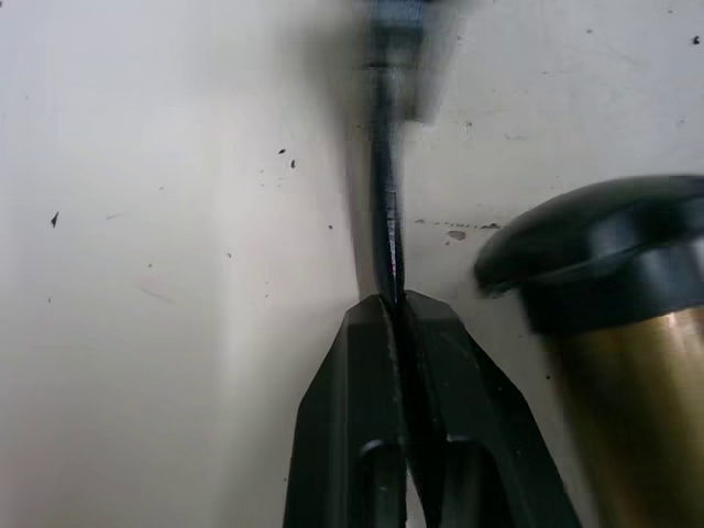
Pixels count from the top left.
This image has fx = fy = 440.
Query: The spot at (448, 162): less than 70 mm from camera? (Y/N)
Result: N.
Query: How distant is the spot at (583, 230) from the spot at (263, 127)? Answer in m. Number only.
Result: 0.074
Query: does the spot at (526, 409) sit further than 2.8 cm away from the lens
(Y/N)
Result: Y.
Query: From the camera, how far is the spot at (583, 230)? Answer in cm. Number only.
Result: 7.0
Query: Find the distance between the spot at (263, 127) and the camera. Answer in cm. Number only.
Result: 10.6
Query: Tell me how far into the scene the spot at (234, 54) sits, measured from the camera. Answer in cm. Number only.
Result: 10.8
